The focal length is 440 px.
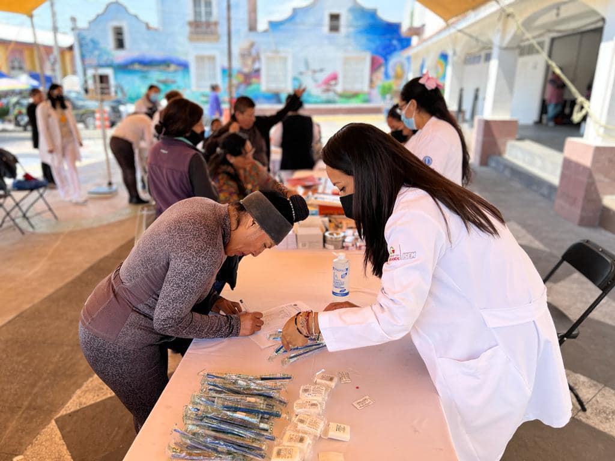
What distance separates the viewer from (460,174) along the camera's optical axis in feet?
8.91

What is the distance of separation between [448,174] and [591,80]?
12223 mm

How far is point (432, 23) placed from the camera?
1446 centimetres

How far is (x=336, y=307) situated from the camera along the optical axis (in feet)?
5.20

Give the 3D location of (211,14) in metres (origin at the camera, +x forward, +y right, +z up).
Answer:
(21.16, -4.63, 10.46)

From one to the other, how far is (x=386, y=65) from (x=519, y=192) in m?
17.0

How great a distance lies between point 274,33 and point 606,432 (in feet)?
72.1

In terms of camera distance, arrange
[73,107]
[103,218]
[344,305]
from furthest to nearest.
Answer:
1. [73,107]
2. [103,218]
3. [344,305]

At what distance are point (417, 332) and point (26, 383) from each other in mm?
2252

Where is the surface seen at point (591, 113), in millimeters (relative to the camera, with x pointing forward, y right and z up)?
(4551, 2956, 1214)

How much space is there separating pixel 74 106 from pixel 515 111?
49.2 feet

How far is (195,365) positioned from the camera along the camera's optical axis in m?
1.40

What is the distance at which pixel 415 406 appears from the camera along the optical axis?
4.01 ft

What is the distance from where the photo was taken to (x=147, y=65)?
69.5 ft

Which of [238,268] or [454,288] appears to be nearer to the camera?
[454,288]

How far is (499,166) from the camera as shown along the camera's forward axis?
26.3 ft

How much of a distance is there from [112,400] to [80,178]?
656 cm

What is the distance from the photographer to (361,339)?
125cm

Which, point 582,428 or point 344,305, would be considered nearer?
point 344,305

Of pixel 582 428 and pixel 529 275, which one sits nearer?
pixel 529 275

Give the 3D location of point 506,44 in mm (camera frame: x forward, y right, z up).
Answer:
(7602, 3457, 3238)

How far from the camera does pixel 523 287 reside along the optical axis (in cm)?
123

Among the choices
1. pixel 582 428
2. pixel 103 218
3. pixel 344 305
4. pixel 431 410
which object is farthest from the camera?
pixel 103 218
